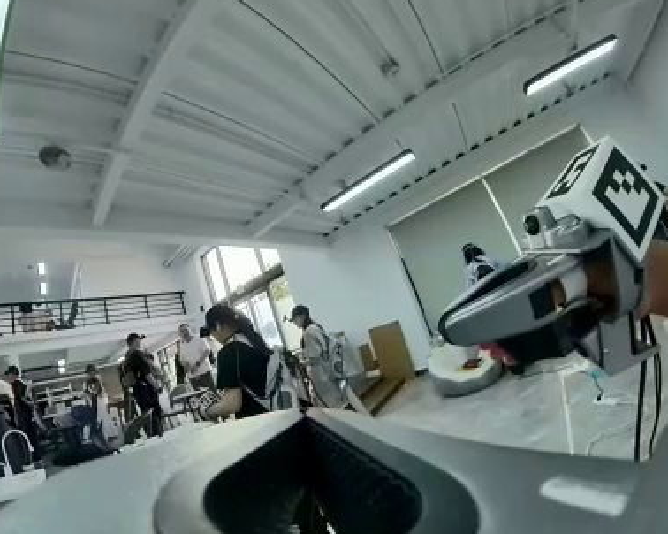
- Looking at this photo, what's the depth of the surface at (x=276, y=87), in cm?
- Estimated at 170.6 centimeters.
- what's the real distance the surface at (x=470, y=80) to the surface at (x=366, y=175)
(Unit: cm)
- ~135.8 centimeters
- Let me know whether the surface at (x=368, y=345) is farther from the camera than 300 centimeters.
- yes
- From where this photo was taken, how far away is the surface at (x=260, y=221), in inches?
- Somewhere near 131.6 inches.
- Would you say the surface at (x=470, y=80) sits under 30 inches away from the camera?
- no
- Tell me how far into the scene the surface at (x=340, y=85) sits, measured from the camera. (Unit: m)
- I'd say 1.902 meters.
